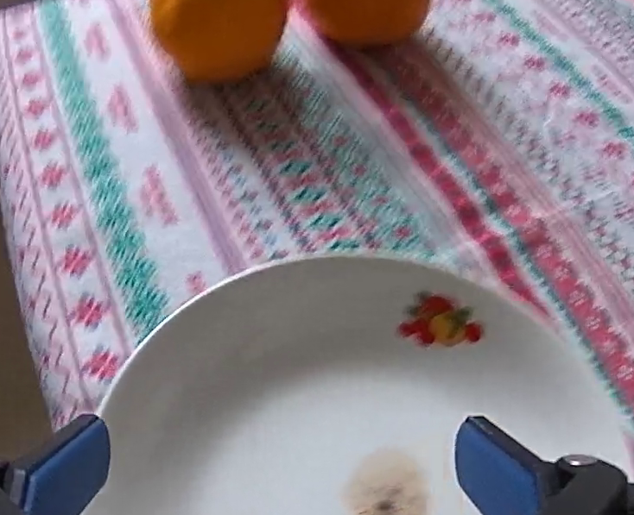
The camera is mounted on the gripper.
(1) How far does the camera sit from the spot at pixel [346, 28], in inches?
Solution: Maybe 14.6in.
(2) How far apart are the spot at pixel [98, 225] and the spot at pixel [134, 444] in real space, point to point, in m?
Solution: My estimate is 0.128m.
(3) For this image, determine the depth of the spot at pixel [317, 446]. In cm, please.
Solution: It's roughly 22.5cm from the lens.
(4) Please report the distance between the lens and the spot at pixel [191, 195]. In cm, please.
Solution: Somewhere near 30.8cm.
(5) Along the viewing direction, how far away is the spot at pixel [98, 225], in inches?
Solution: About 11.5in from the camera.
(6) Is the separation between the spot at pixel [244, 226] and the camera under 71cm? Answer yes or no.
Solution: Yes
